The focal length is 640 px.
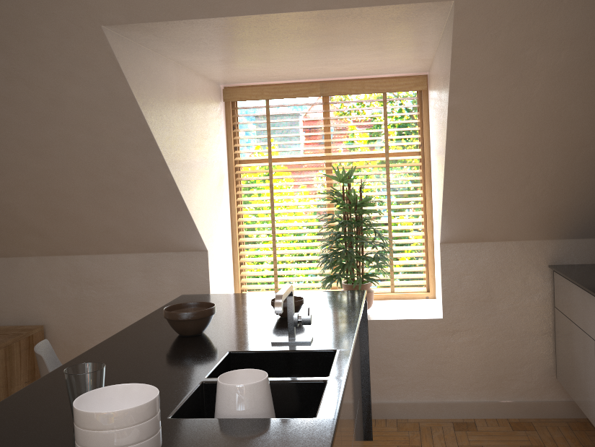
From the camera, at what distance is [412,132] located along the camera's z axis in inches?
177

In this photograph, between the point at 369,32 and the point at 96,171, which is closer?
the point at 369,32

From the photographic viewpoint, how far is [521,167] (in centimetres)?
325

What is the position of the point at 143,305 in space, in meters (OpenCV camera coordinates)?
(-0.99, 0.52, 4.18)

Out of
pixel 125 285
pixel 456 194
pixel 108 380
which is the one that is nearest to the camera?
pixel 108 380

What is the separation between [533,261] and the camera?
3.80 metres

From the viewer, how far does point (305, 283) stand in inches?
185

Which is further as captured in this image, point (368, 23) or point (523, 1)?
point (368, 23)

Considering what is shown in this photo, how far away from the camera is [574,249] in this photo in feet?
12.3

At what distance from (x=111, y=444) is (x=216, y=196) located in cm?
302

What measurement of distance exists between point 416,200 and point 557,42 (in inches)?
75.8

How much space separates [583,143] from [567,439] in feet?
5.46

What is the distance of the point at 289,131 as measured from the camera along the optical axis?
4627 mm

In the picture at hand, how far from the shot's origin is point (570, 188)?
336 centimetres

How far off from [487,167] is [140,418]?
2.40m

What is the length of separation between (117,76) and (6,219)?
5.00ft

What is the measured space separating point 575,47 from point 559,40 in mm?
87

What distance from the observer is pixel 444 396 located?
3940 mm

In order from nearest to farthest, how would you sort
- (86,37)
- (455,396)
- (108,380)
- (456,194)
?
(108,380) → (86,37) → (456,194) → (455,396)

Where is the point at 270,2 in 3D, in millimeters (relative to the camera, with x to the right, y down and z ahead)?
(-109, -880, 2525)

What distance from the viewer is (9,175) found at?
140 inches

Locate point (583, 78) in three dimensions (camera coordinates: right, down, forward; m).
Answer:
(1.26, -0.64, 2.74)
